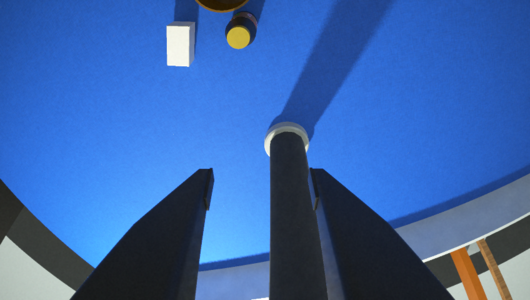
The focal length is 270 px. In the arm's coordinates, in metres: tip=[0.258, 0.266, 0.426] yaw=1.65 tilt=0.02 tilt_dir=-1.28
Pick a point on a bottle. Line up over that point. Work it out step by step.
Bottle: pixel (241, 29)
Where the gripper would land: (264, 16)
Gap right in the image ≈ -0.029 m
Gap up in the image ≈ 0.000 m
Image right, in the arm's axes = (cos(yaw), sin(yaw)) = (cos(1.65), sin(1.65)) = (-0.079, 0.997)
Image up, in the arm's axes = (-sin(yaw), cos(yaw)) = (-0.997, -0.079)
Move = gap right × image right + gap up × image up = -0.029 × (-0.079, 0.997) + 0.000 × (-0.997, -0.079) = (0.002, -0.029) m
New position = tip + move = (0.258, 0.266) + (0.002, -0.029) = (0.260, 0.237) m
Length of the move = √(0.002² + (-0.029)²) = 0.029 m
Lined up to begin with (within 0.02 m)? 0.029 ≥ 0.02, so no
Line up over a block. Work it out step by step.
Block: pixel (180, 43)
Where the gripper would land: (264, 16)
Gap right in the image ≈ -0.133 m
Gap up in the image ≈ -0.032 m
Image right, in the arm's axes = (cos(yaw), sin(yaw)) = (cos(1.65), sin(1.65)) = (-0.079, 0.997)
Image up, in the arm's axes = (-sin(yaw), cos(yaw)) = (-0.997, -0.079)
Move = gap right × image right + gap up × image up = -0.133 × (-0.079, 0.997) + (-0.032) × (-0.997, -0.079) = (0.042, -0.130) m
New position = tip + move = (0.258, 0.266) + (0.042, -0.130) = (0.300, 0.136) m
Length of the move = √(0.042² + (-0.130)²) = 0.137 m
Lined up to begin with (within 0.02 m)? 0.137 ≥ 0.02, so no
